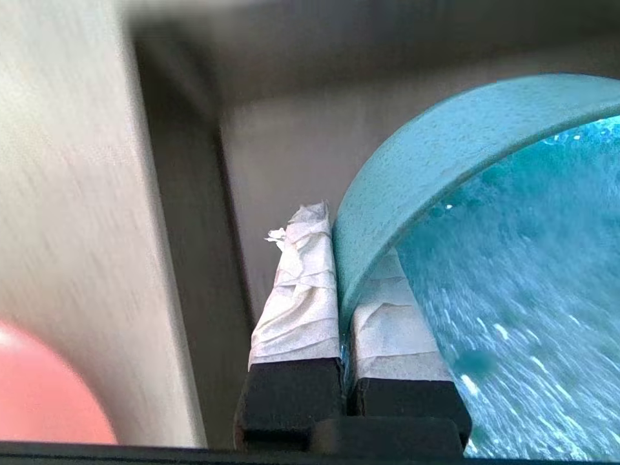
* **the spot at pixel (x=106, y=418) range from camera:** 24 cm
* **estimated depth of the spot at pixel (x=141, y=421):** 24 cm
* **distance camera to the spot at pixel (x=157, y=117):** 28 cm
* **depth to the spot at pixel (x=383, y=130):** 47 cm
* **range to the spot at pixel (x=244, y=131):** 46 cm
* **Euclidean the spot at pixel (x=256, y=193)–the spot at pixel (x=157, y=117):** 20 cm
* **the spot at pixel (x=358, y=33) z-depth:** 35 cm
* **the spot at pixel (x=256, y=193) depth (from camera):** 47 cm
